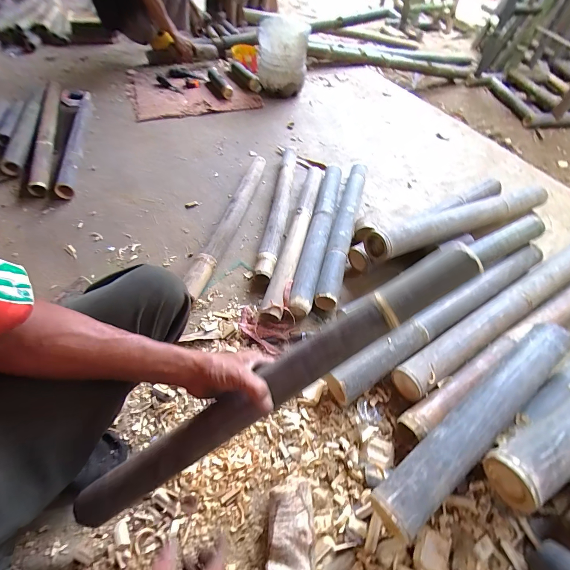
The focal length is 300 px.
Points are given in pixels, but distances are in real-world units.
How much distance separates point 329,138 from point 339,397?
110.3cm

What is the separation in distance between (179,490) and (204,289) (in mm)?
446

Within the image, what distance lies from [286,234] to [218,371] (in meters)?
0.624

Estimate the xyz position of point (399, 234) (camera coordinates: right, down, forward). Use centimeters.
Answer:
(28.8, -12.8, 75.8)

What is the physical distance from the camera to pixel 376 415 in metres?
0.633

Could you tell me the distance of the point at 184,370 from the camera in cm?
39.6

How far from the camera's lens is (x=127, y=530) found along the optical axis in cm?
50.3

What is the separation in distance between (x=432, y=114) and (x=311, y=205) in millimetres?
1071

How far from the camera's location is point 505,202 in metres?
0.956

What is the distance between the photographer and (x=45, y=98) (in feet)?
4.567

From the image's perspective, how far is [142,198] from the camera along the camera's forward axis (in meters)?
1.025

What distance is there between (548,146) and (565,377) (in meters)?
1.774

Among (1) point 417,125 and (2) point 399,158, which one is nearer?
(2) point 399,158

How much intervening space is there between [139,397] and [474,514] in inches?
25.96

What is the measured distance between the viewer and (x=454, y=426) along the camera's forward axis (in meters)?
0.523

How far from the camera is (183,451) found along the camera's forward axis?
42.5 centimetres

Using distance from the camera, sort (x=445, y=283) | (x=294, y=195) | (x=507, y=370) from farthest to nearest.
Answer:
(x=294, y=195)
(x=507, y=370)
(x=445, y=283)

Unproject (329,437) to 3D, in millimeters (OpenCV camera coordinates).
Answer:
(90, 307, 603)

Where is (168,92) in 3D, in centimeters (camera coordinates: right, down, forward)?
(-54.3, -89.3, 139.7)

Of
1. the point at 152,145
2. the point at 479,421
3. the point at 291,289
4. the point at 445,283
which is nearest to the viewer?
the point at 445,283

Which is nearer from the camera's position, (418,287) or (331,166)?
(418,287)

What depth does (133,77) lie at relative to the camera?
150.5 centimetres

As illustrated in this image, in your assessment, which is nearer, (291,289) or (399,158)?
(291,289)
